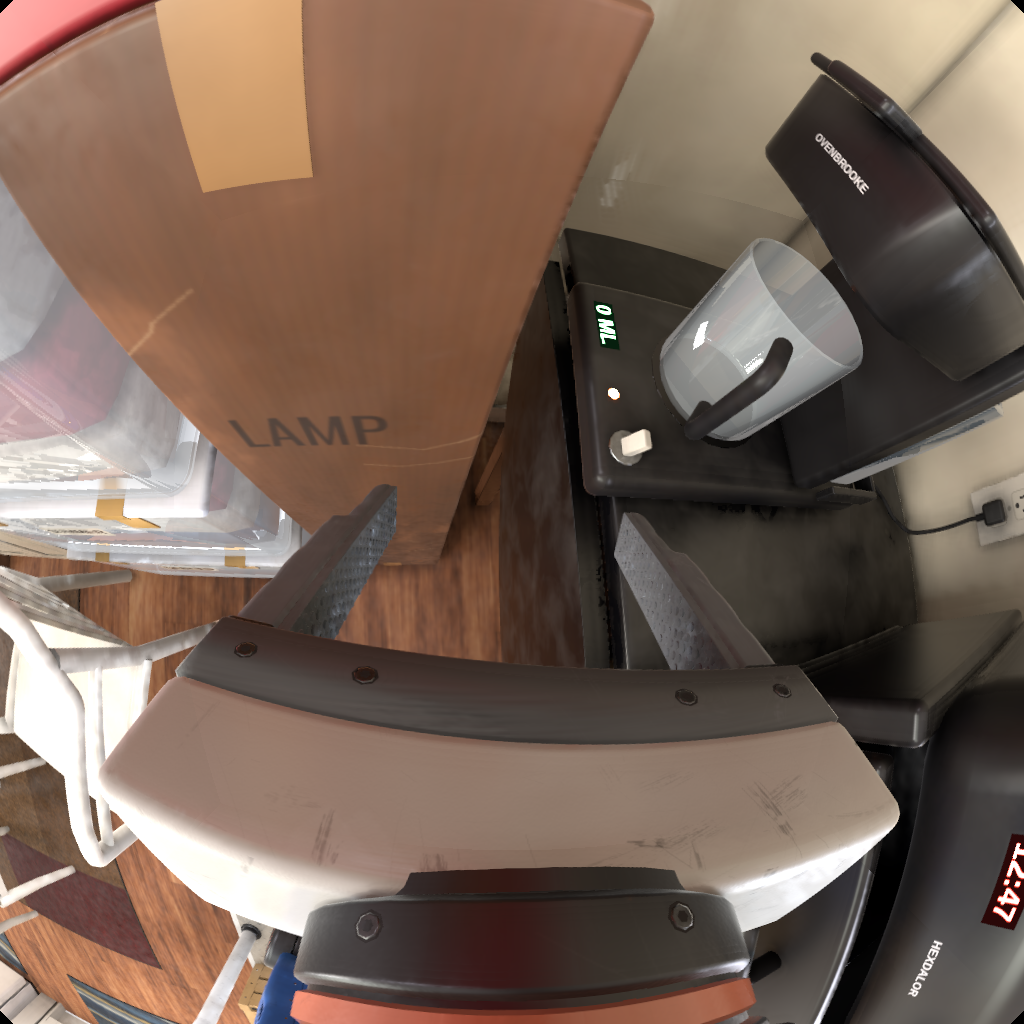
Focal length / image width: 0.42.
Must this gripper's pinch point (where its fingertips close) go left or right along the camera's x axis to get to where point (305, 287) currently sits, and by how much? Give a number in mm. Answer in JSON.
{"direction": "left", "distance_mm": 105}

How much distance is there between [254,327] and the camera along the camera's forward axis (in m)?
0.20

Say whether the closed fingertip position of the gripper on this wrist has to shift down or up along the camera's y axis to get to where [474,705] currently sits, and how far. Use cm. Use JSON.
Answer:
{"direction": "down", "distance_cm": 2.7}

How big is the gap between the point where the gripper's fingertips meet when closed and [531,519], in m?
0.26

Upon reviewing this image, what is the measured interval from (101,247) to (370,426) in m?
0.26

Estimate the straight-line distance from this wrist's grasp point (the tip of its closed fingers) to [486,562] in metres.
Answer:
1.07

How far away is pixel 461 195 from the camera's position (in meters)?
0.14

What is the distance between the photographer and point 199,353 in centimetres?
21.3

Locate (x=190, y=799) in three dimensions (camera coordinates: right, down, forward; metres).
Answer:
(-0.041, 0.037, 0.036)

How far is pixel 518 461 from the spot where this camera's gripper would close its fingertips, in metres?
0.31

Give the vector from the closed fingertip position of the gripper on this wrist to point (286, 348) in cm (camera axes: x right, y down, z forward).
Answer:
(-13.9, -10.6, 2.1)

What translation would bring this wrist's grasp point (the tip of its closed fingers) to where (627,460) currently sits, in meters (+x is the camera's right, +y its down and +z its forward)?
(0.085, -0.042, 0.096)

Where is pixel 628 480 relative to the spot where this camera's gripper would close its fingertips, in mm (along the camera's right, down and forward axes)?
(86, -28, 95)

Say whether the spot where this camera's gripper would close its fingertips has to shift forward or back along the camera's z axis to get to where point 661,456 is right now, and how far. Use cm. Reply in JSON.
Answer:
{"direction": "forward", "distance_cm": 10.6}

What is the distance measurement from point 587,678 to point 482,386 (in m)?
0.26

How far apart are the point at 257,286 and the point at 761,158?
74.8 centimetres

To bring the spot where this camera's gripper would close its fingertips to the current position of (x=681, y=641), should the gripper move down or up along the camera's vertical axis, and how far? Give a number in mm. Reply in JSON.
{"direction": "down", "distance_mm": 37}

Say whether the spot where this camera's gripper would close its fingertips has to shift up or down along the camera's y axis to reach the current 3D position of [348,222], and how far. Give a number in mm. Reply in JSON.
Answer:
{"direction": "up", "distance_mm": 131}

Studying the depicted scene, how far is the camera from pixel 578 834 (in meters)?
0.04

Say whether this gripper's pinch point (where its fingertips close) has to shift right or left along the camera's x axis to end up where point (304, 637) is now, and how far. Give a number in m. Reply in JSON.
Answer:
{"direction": "left", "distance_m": 0.038}
